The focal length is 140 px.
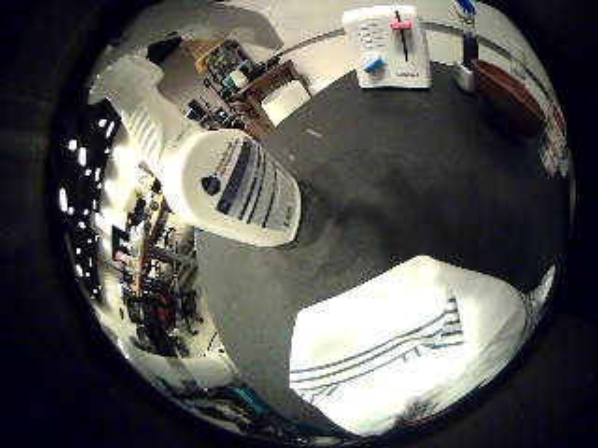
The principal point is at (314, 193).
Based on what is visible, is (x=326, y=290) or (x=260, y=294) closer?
(x=326, y=290)

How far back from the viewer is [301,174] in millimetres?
221

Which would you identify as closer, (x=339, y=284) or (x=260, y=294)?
(x=339, y=284)

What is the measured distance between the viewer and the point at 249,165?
11.7 centimetres

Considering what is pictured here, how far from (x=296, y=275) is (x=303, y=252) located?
0.093 feet

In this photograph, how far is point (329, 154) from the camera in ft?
0.717

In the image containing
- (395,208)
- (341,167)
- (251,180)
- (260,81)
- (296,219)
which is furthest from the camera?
(260,81)

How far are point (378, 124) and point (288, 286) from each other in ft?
0.883

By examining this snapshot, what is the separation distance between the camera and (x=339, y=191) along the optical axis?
179 millimetres

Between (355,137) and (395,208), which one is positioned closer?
(395,208)

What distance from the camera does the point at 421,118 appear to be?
0.593 ft

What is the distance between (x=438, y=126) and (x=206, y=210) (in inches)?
11.87

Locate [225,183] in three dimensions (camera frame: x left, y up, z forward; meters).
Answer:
(0.073, 0.004, 0.099)

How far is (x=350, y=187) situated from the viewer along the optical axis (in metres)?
0.176

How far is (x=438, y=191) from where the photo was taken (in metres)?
0.127

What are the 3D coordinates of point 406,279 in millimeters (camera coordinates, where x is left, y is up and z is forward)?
(-77, -78, 96)

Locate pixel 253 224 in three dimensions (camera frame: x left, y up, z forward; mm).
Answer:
(58, -32, 117)

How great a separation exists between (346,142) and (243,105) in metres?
0.970

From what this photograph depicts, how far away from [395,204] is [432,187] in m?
0.050

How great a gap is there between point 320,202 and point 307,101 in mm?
314

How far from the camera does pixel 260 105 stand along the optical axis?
0.825 meters

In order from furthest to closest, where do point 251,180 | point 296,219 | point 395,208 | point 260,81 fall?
point 260,81 > point 296,219 > point 395,208 > point 251,180

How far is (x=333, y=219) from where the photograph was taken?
16.4 centimetres
